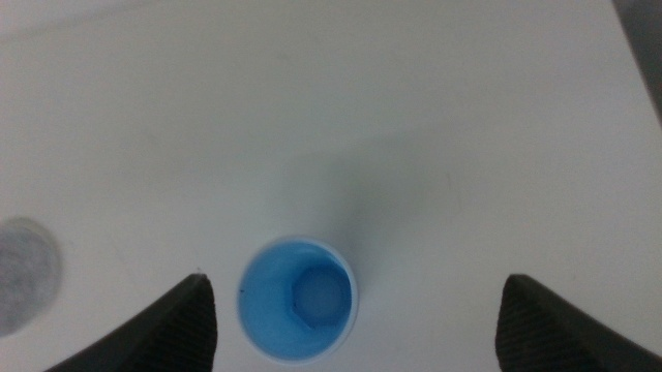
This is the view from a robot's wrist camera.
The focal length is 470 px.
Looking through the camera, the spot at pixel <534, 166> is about 33.1 centimetres away.
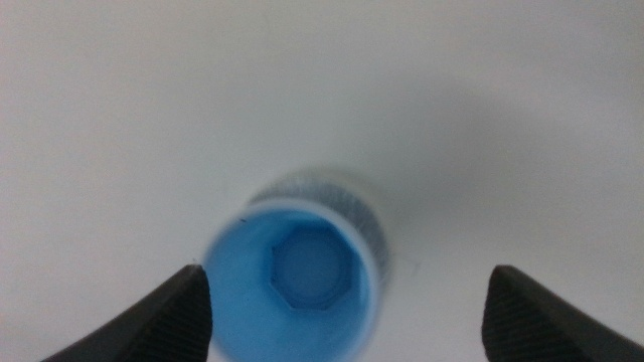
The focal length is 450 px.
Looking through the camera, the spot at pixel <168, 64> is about 25.6 centimetres away.
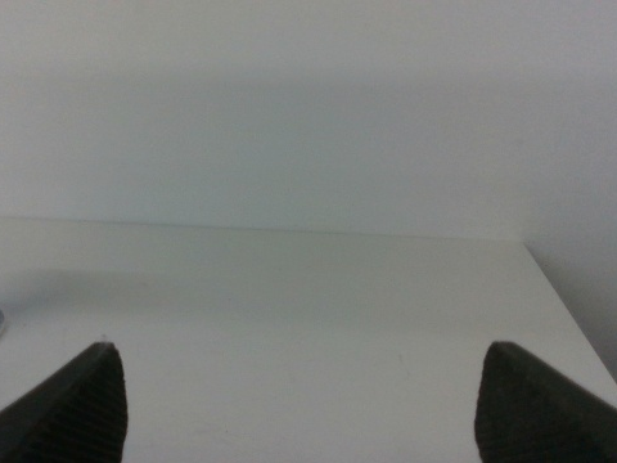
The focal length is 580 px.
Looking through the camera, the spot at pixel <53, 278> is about 53.6 centimetres away.
